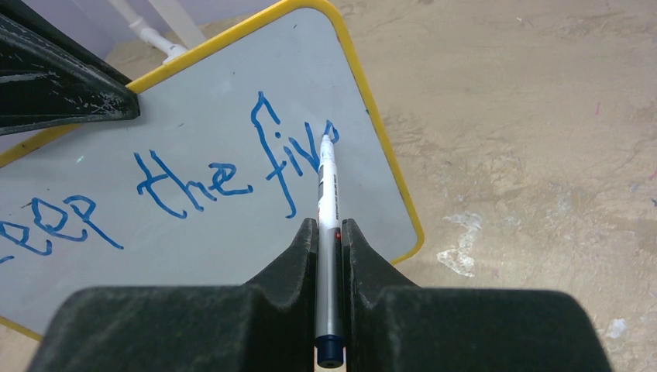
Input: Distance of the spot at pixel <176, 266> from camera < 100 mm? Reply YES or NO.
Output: NO.
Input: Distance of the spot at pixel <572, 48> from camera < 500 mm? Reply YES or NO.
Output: YES.
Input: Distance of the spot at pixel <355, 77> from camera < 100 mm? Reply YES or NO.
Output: NO.
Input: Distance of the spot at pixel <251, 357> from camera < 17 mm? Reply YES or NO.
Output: NO.
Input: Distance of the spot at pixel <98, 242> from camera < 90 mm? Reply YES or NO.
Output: NO.
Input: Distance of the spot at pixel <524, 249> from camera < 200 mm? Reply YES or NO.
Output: NO.
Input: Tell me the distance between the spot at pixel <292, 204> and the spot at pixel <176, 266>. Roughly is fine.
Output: 96 mm.
